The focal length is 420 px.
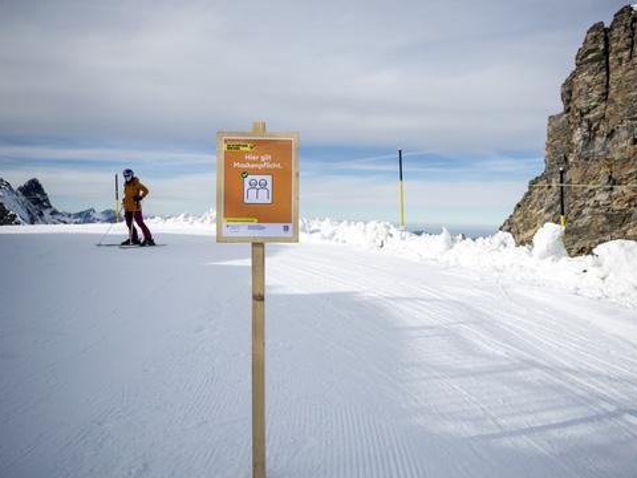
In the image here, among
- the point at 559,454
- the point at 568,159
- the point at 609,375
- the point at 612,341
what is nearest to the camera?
the point at 559,454

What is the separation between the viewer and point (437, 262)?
1167 cm

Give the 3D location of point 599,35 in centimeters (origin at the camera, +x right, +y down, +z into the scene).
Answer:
(1982, -1440, 2828)

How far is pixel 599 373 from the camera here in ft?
15.9

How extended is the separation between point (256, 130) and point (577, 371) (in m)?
4.67

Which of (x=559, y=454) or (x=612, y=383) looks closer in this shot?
(x=559, y=454)

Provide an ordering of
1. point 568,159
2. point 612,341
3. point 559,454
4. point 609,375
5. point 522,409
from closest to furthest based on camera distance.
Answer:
point 559,454 → point 522,409 → point 609,375 → point 612,341 → point 568,159

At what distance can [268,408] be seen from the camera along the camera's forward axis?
401cm

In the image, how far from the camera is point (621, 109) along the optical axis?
26519 millimetres

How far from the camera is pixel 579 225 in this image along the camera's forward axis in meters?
26.2

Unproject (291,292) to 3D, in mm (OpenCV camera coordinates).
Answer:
(-476, 961, 7568)

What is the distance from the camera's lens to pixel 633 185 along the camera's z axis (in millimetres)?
24744

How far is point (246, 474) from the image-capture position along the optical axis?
3169 millimetres

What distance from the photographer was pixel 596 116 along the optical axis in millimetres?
27580

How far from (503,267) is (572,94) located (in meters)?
26.3

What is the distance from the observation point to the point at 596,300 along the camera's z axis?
7.84 m

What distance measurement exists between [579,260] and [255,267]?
31.2ft

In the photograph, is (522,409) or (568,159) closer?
(522,409)

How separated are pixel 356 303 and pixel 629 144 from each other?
27.8 metres

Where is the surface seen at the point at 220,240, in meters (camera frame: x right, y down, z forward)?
(-0.69, 0.02, 3.08)

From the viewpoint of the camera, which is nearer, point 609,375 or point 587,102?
point 609,375

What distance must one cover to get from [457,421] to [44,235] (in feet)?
49.6

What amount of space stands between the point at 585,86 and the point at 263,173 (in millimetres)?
33604
